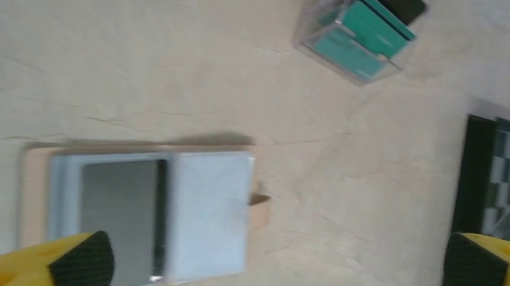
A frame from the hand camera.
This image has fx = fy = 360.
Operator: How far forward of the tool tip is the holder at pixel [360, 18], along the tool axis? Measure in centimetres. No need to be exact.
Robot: About 24 cm along the axis.
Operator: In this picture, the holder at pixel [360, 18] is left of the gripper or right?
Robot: For the holder at pixel [360, 18], it's right.
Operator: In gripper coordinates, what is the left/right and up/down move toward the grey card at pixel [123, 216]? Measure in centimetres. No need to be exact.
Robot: It's 10 cm to the left and 8 cm down in the gripper's frame.
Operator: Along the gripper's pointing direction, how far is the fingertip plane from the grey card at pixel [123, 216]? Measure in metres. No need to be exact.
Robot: 0.11 m along the approach axis.
